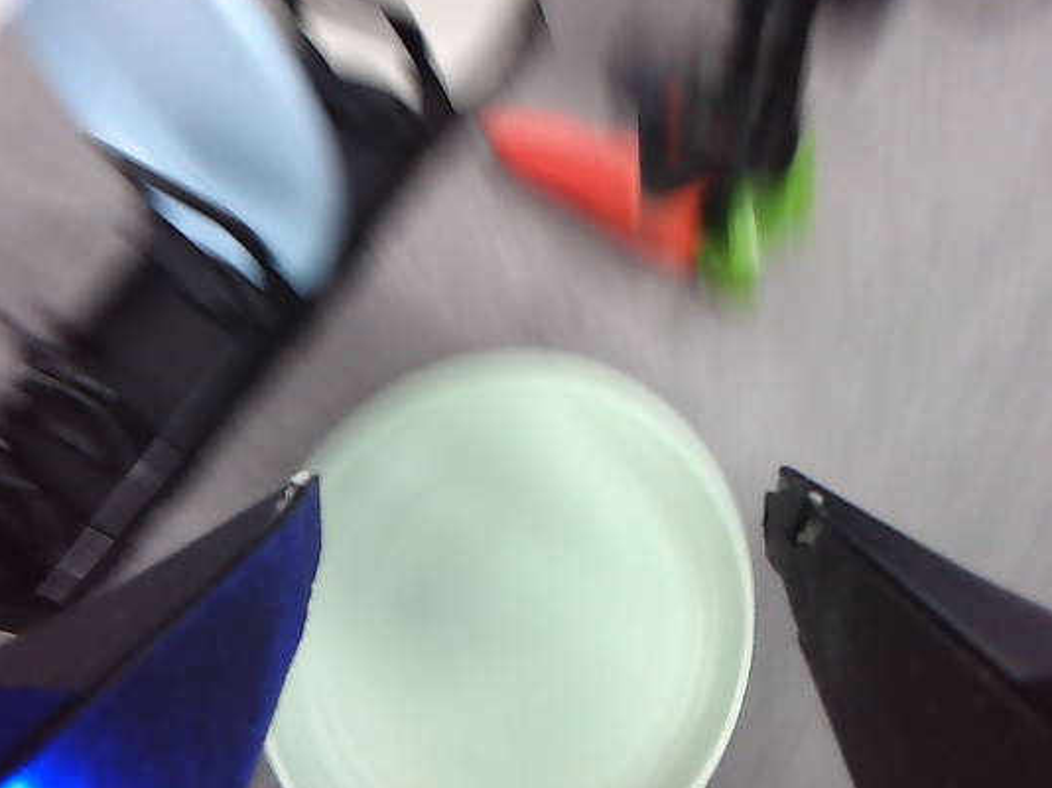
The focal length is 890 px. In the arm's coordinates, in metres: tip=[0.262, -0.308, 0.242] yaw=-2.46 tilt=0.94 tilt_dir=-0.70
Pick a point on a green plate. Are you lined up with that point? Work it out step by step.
Green plate: pixel (534, 605)
Where the gripper would land, going straight down: (713, 720)
Error right in the image: about -0.068 m
Error up in the image: about 0.046 m
Image right, in the arm's axes = (cos(yaw), sin(yaw)) = (cos(-2.46), sin(-2.46)) = (-0.777, -0.630)
Image up, in the arm's axes = (-sin(yaw), cos(yaw)) = (0.630, -0.777)
Move = error right * image right + error up * image up = -0.068 * (-0.777, -0.630) + 0.046 * (0.630, -0.777) = (0.082, 0.007) m
Goal = tip + move = (0.262, -0.308) + (0.082, 0.007) = (0.344, -0.301) m
Distance to move = sqrt(0.082^2 + 0.007^2) = 0.082 m
Lined up (within 0.02 m)? 0.082 >= 0.02, so no
